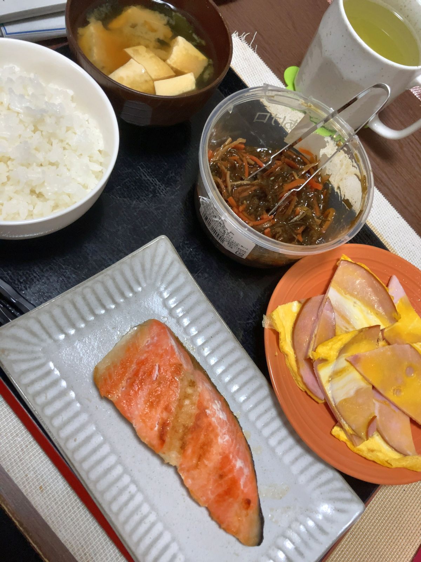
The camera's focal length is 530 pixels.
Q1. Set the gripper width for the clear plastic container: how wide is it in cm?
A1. 12.1

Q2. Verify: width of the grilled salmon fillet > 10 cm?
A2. no

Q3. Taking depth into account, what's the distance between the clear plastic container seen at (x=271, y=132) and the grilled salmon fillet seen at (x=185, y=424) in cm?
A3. 21.1

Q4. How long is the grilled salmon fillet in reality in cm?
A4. 14.7

